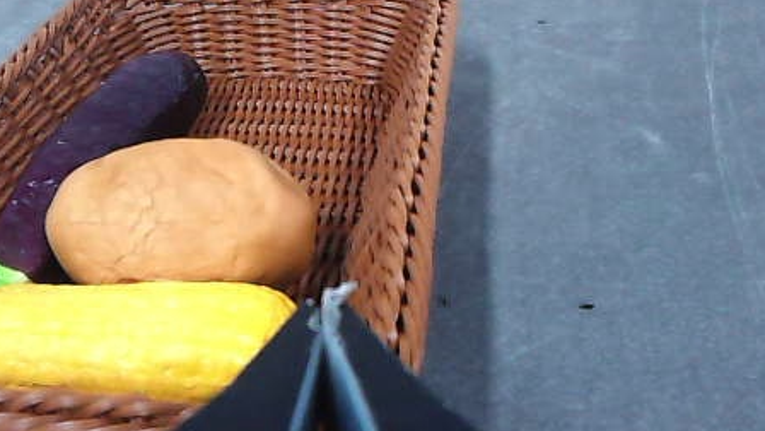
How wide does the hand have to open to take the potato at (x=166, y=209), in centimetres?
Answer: 4.7 cm
